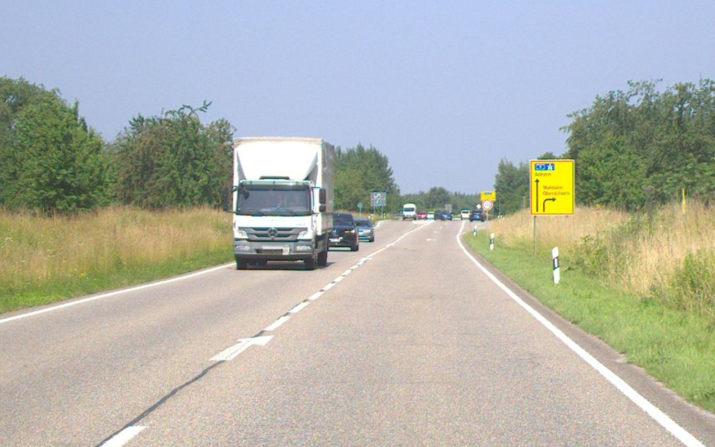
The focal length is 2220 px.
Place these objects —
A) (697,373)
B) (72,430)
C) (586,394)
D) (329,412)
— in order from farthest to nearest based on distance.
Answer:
(697,373) > (586,394) > (329,412) > (72,430)

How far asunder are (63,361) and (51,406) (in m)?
5.16

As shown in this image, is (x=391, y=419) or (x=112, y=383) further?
(x=112, y=383)

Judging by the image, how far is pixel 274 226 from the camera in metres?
64.0

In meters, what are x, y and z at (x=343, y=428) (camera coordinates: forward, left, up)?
(15.91, 0.10, -1.46)

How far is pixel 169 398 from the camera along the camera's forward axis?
18157 millimetres

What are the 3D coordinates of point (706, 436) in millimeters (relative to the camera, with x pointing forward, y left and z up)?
(15471, -2442, -1482)

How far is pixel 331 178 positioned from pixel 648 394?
4584 cm

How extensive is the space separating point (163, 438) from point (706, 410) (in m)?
4.76

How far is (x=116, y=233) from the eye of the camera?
6259 centimetres

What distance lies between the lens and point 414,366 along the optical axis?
22.2 m

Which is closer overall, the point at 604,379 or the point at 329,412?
the point at 329,412

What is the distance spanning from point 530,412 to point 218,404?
2468 millimetres

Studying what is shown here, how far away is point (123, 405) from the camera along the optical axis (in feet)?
57.2

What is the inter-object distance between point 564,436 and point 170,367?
709cm

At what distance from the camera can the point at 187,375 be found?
2072 centimetres

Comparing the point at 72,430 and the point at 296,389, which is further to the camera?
the point at 296,389

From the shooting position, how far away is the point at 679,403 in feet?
59.6

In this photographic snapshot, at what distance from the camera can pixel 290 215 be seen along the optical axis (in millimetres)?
63870

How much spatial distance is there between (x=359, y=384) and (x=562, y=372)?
8.66 feet

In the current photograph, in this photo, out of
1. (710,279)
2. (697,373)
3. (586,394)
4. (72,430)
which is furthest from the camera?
(710,279)

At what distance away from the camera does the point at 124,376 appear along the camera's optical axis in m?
20.6

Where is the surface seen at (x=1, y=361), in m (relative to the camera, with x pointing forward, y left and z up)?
(22.59, 3.59, -1.38)
